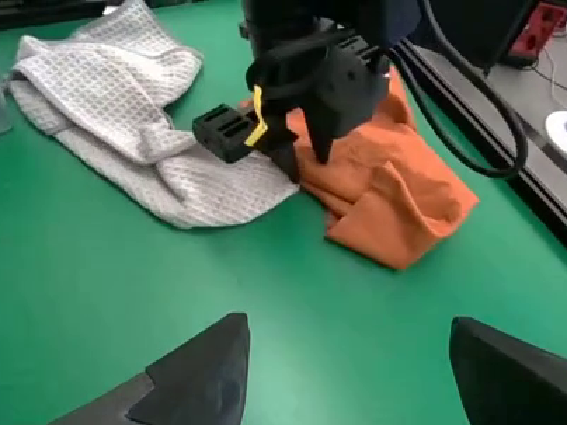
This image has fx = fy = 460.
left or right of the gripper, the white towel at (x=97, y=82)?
Left
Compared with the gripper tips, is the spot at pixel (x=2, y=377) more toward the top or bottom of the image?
Bottom
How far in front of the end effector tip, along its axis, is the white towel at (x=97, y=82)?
35.4 centimeters
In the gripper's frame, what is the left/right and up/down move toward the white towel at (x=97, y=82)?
Left: 21.3 centimeters; up: 5.6 centimeters
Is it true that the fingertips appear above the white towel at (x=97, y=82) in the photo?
No
